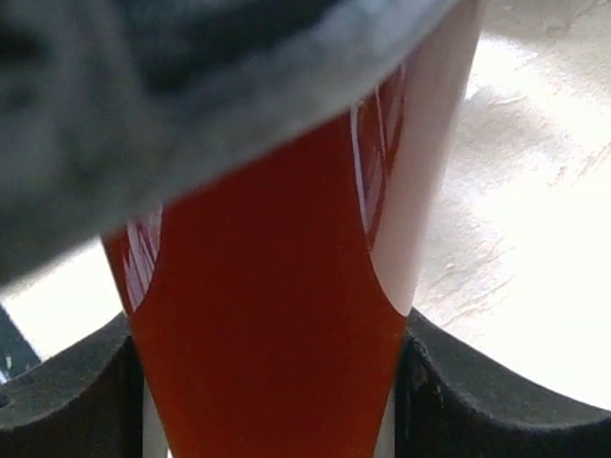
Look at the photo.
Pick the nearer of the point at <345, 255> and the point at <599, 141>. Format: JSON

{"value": "point at <345, 255>"}

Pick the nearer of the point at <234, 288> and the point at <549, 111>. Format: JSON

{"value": "point at <234, 288>"}

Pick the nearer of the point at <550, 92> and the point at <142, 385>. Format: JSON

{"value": "point at <142, 385>"}

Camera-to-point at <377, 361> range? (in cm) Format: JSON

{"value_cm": 9}

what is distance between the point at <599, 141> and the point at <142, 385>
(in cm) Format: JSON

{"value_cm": 17}

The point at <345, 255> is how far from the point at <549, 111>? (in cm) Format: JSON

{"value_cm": 16}

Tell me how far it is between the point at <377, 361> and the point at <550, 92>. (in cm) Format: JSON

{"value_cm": 15}

